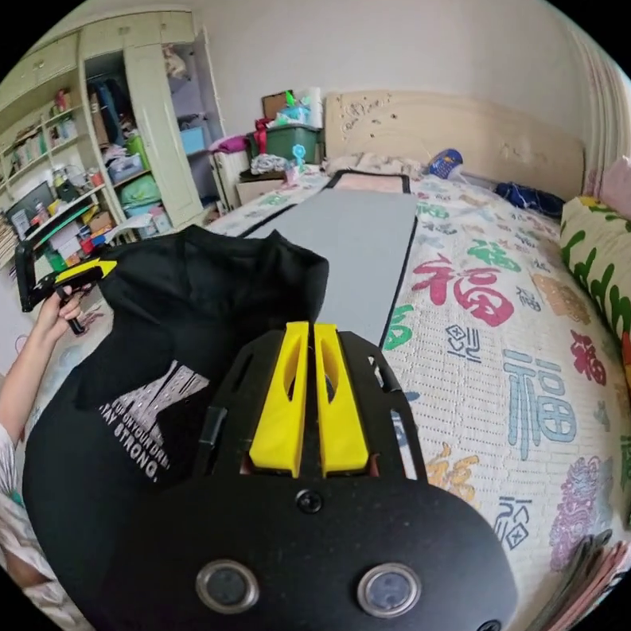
Prompt: distance the grey mat located at x=352, y=253 and point x=439, y=189
(Unit: feet) A rough figure will do. (Use "can't see it" if it's out of view.)
Response: 4

Prompt: From where this photo was taken, how far away is point x=235, y=167? (Unit: feet) A rough figure will do.
Response: 8

Prompt: Tell me how much more distant point x=432, y=153 is than point x=342, y=317. (Unit: feet) A rough figure will do.
Response: 4

